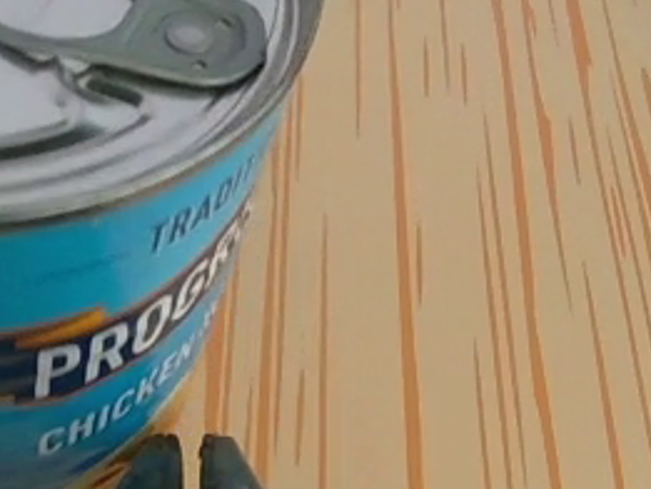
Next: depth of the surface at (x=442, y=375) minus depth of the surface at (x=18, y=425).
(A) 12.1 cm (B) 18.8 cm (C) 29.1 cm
(A)
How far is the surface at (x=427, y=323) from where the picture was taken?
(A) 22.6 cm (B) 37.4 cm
(A)
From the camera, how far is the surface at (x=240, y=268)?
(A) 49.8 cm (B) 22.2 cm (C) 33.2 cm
(B)
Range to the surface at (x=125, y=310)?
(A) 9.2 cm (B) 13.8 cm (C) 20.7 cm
(A)
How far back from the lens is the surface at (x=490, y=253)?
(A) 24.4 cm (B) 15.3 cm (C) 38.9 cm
(A)
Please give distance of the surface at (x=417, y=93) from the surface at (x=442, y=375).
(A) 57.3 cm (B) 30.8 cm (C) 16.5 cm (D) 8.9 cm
(D)
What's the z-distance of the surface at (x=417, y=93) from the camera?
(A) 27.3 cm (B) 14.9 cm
(A)
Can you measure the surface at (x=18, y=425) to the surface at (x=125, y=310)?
1.8 cm
